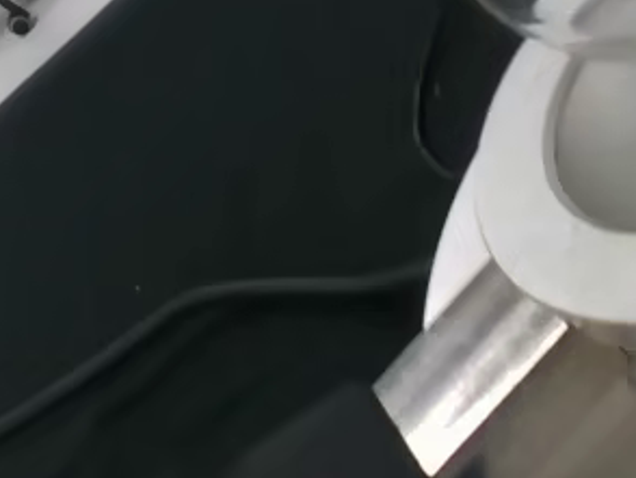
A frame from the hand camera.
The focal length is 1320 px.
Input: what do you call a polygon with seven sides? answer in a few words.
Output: a heptagon
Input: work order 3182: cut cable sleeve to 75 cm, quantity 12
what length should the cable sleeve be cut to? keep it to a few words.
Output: 75 cm
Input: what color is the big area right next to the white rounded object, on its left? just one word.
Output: black
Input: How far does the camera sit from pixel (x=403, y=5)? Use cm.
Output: That's 48.9 cm.
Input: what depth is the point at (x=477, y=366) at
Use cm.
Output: Estimated at 18.4 cm.
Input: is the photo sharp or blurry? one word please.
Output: blurry
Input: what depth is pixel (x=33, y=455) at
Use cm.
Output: About 48.7 cm from the camera.
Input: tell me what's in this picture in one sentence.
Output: a close-up of a white rounded object with a circular opening and a shiny silver piece sticking out of it, against a mostly black background with a dark cable-like strip.
